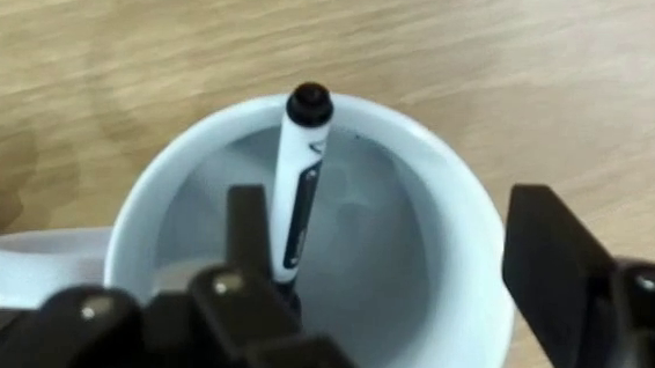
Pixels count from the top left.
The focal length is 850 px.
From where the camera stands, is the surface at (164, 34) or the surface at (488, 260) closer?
surface at (488, 260)
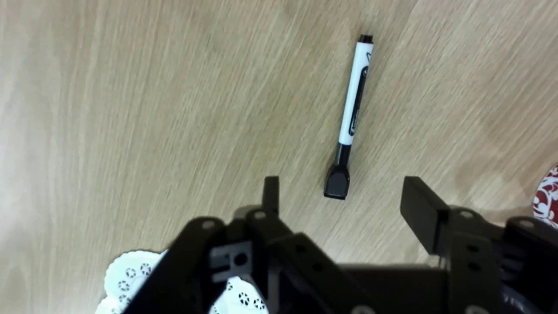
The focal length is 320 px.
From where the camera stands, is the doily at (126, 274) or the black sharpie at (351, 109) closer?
black sharpie
